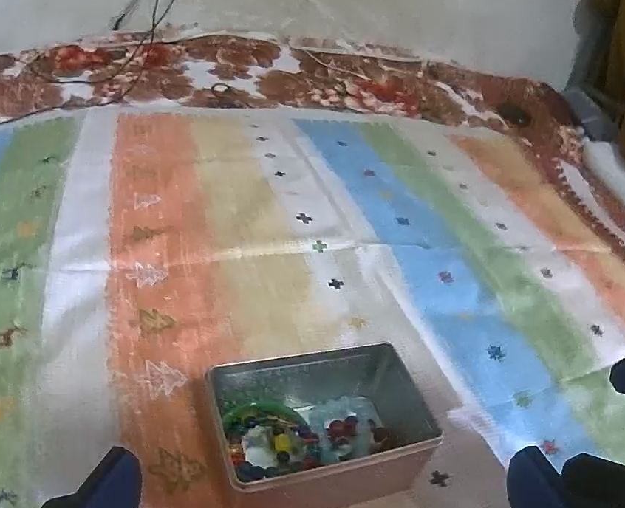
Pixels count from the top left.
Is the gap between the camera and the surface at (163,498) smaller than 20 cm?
no
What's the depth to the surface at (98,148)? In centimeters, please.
61.4 cm
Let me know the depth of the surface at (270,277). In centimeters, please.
46.8 cm
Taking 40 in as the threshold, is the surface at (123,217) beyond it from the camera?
no
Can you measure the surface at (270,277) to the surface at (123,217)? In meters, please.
0.194 m
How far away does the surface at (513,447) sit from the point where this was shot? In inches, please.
13.6 in
